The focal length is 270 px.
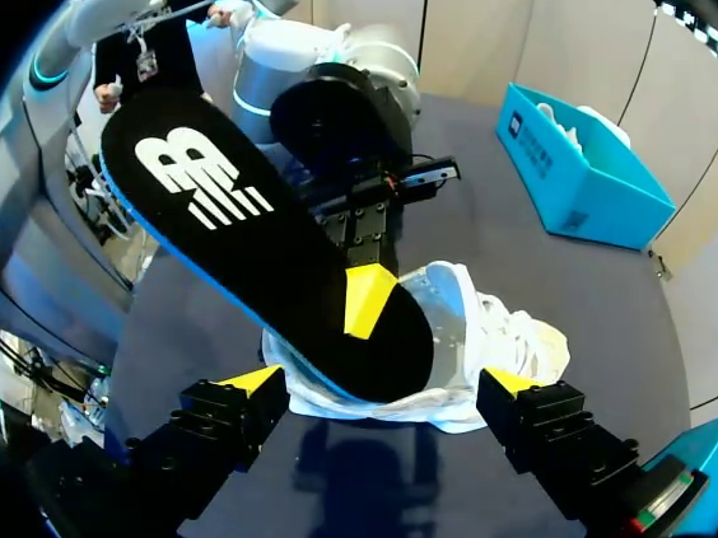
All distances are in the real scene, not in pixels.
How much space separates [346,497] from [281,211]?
0.248 metres

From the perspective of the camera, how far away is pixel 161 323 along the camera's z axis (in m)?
0.287

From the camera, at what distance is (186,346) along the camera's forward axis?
270 millimetres

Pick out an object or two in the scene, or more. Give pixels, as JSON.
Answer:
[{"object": "shoe", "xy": [486, 349]}]

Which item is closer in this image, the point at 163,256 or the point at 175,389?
the point at 175,389

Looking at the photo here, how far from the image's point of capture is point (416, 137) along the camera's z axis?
509 millimetres

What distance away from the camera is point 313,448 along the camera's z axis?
0.695 feet

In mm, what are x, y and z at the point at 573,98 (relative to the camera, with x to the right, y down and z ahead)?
(1339, -1126, 1036)

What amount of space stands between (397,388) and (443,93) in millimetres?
1674

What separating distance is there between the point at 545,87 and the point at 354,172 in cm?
185.3

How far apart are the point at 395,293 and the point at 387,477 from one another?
18.6 centimetres

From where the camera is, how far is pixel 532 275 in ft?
1.024

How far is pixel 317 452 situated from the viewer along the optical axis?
210 mm

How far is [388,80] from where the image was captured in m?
0.184

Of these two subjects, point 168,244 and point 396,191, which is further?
point 396,191

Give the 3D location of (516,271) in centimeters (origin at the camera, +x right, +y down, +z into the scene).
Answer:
(21.1, 0.3, 31.7)

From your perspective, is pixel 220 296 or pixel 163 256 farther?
pixel 163 256

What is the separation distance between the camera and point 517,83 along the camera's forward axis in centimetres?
118.6
